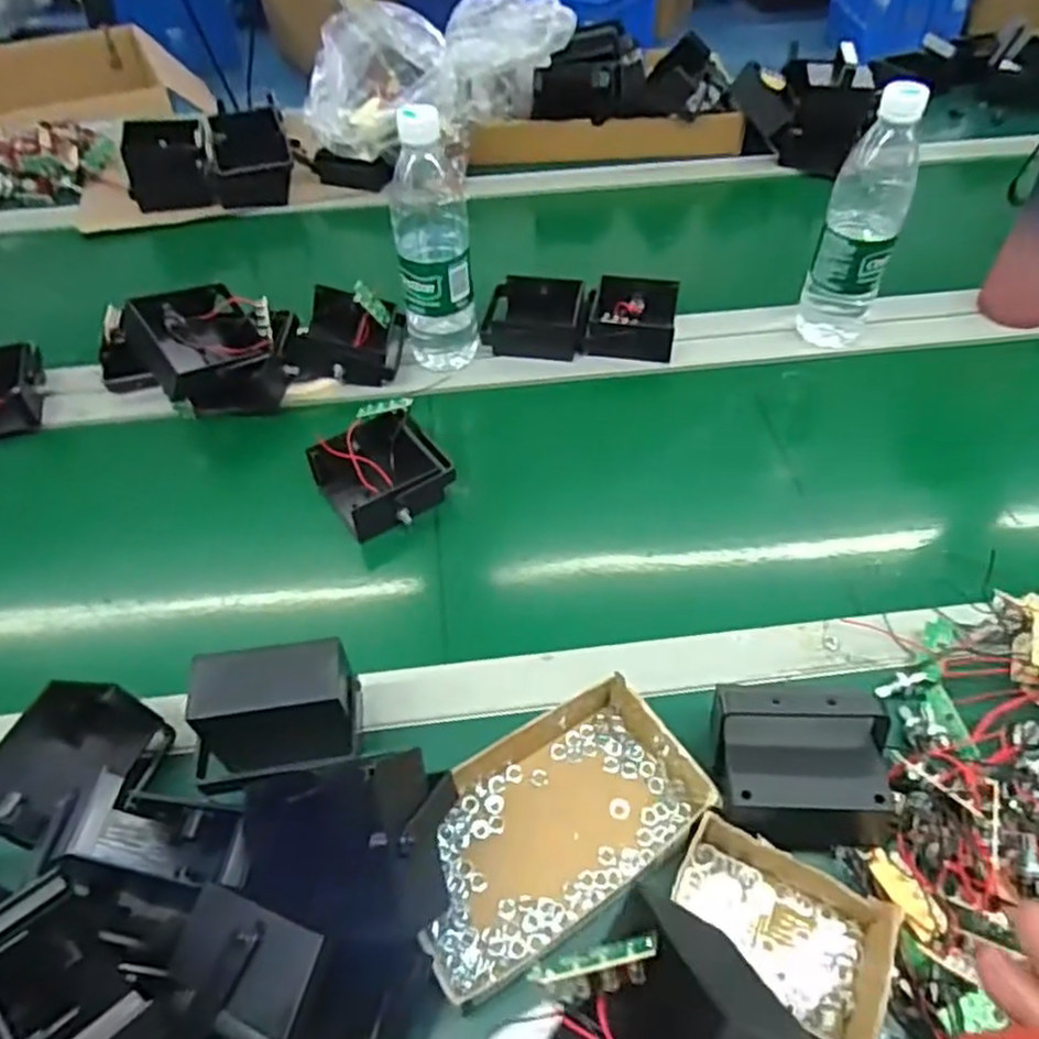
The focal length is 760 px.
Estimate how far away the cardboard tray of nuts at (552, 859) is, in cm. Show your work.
Edge pixels: (422, 947), (680, 742)
Physical size ≈ 19.2 cm
Size in the image = √((680 - 422)² + (947 - 742)²) = 330 px
Depth = focal length · physical size / size in the image = 760 · 19.2 / 330 = 44.2 cm
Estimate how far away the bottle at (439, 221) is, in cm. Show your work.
Edge pixels: (416, 103), (446, 373)
Physical size ≈ 23.9 cm
Size in the image = √((446 - 416)² + (373 - 103)²) = 272 px
Depth = focal length · physical size / size in the image = 760 · 23.9 / 272 = 66.8 cm
